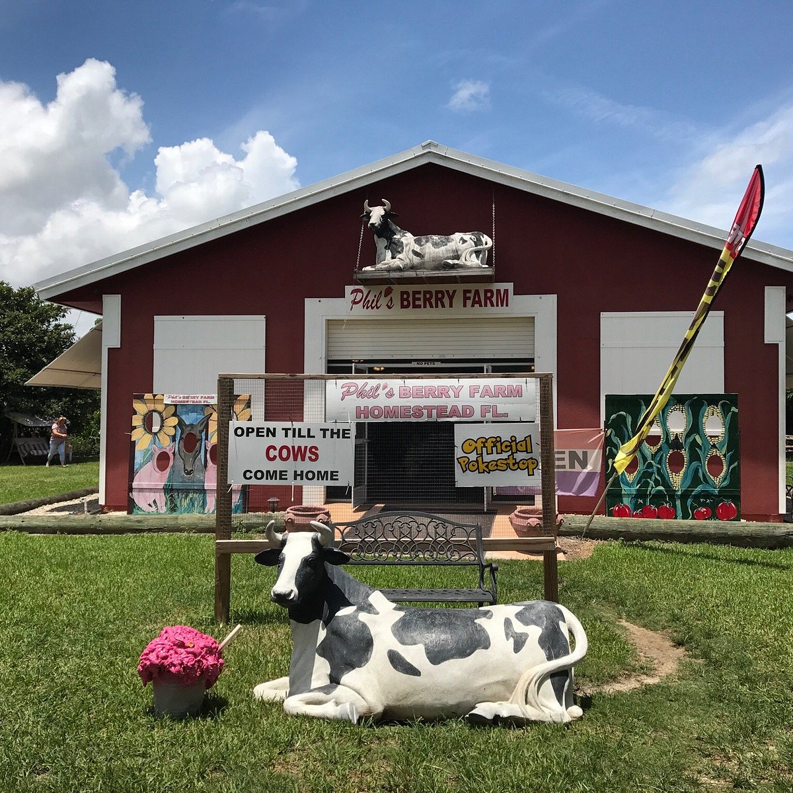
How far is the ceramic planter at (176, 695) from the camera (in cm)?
421.5
